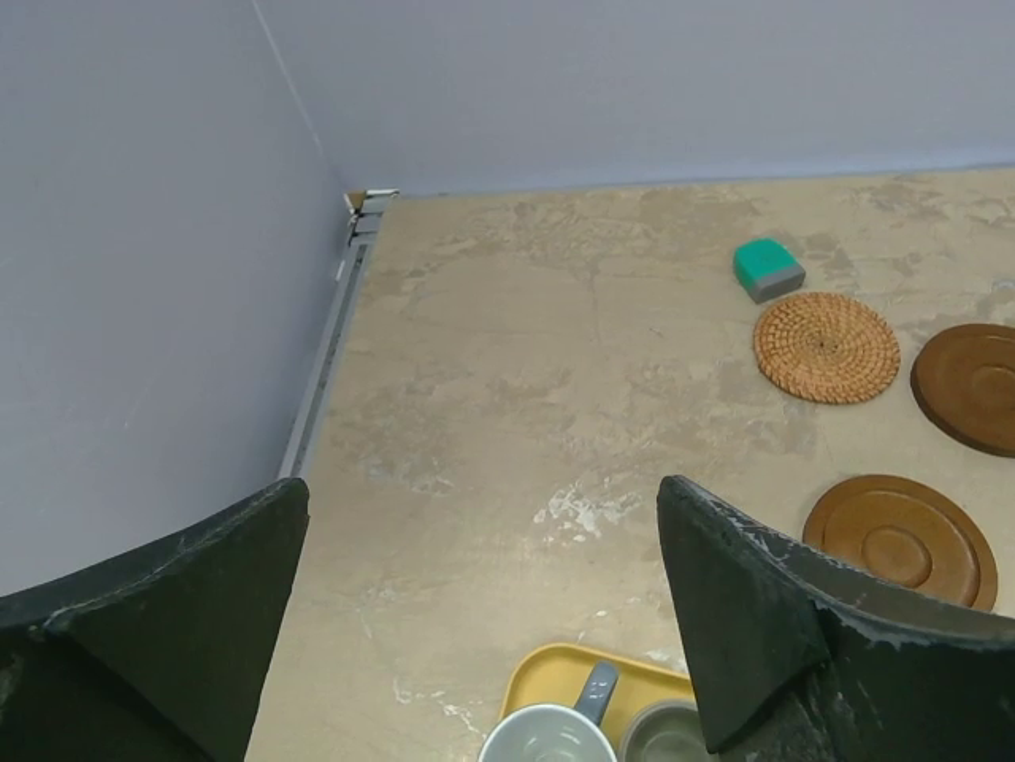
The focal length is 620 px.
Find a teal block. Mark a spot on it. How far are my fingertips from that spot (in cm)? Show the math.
Where the fingertips would meet: at (481, 490), depth ≈ 14.8 cm
Teal block: at (766, 269), depth ≈ 51.3 cm
Forward = object depth - fingertip depth = 51.3 - 14.8 = 36.5 cm
Right of the fingertips ≈ 21.8 cm
Down from the fingertips ≈ -12.3 cm
Total distance = √(forward² + right² + down²) = √(36.5² + 21.8² + (-12.3)²) = 44.3 cm
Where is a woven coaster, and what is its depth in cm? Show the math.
Pixel: (827, 348)
Edges: (754, 347), (898, 347)
Size in pixels = 898 - 754 = 144 px
Physical size ≈ 10.8 cm
Distance from the camera = focal length × physical size / size in pixels = 620 × 10.8 / 144 = 46.5 cm
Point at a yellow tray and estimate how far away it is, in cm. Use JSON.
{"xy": [551, 675], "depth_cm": 38.4}
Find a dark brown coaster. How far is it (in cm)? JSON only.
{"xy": [963, 372], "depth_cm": 45.1}
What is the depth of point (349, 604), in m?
0.432
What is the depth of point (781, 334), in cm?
49.4
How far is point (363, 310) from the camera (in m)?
0.583
